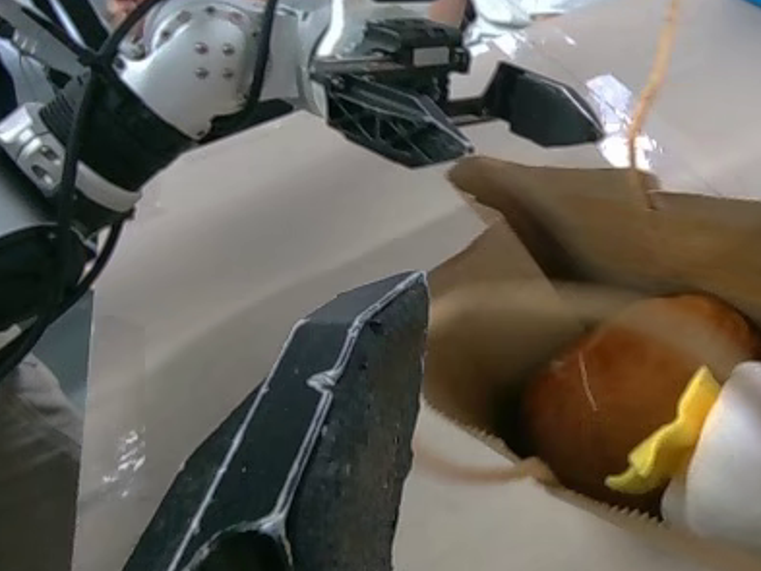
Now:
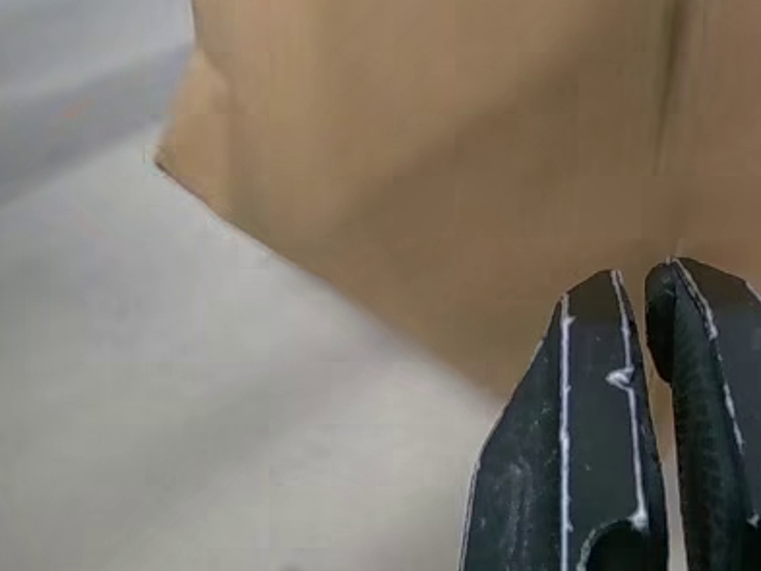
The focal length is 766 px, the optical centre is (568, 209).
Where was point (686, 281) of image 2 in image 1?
on the gripper
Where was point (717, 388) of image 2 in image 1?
on the gripper
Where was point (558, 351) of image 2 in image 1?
on the gripper
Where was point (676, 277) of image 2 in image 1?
on the gripper
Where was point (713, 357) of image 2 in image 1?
on the gripper
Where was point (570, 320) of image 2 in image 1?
on the gripper
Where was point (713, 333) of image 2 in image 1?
on the gripper
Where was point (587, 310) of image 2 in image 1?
on the gripper
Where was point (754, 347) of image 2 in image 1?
on the gripper
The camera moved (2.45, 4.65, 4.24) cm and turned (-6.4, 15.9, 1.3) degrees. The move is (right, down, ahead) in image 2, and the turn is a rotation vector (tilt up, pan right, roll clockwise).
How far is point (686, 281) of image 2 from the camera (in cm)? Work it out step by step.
Same point in image 1: it moves with the camera, so can't triangulate
Estimated depth ≈ 8.6 cm
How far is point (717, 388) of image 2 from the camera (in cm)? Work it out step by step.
Same point in image 1: it moves with the camera, so can't triangulate
Estimated depth ≈ 7.0 cm
